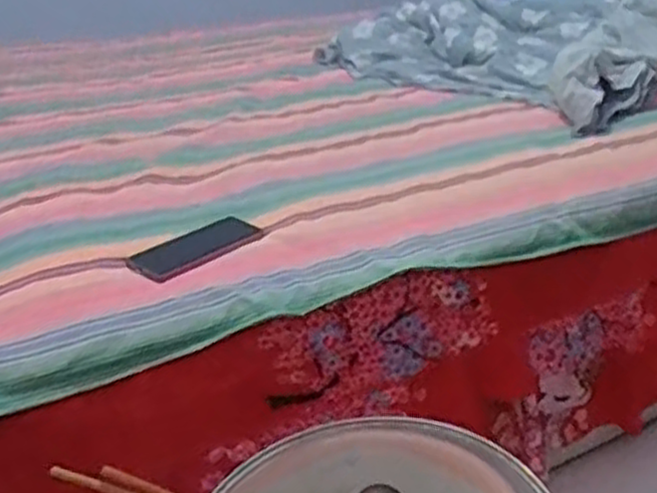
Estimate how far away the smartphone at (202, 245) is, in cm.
101.6
